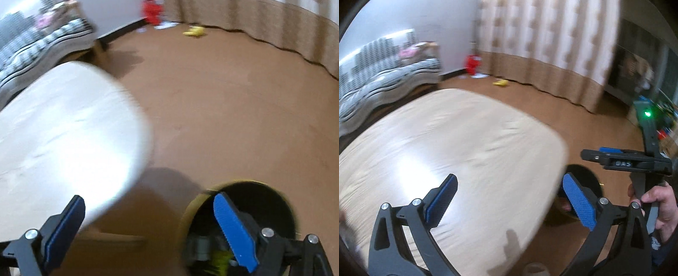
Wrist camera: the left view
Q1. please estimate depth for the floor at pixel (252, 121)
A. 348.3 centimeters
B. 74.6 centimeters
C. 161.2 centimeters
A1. B

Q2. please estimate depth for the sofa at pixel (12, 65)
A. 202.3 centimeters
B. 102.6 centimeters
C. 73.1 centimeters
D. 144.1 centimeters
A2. C

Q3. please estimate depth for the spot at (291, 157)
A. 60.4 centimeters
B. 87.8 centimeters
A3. A

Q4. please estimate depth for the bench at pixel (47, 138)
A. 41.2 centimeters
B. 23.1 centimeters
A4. B

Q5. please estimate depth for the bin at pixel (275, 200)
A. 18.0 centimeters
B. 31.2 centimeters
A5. B

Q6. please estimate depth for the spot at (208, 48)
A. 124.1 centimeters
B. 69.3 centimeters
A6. A

